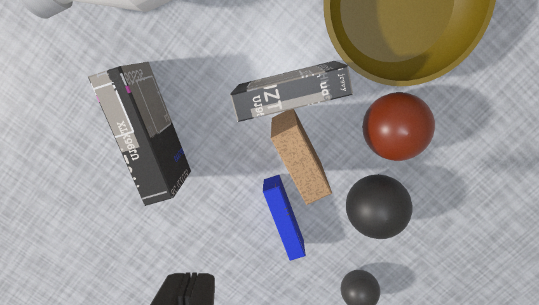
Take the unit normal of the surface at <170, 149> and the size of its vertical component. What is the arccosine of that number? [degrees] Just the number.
90

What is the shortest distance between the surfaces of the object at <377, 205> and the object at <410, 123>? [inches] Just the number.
0.5

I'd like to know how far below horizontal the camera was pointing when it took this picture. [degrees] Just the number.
73

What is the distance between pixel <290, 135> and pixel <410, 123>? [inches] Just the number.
2.6

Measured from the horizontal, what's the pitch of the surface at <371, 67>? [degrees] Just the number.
60

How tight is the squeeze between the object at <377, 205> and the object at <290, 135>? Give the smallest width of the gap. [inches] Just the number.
0.8

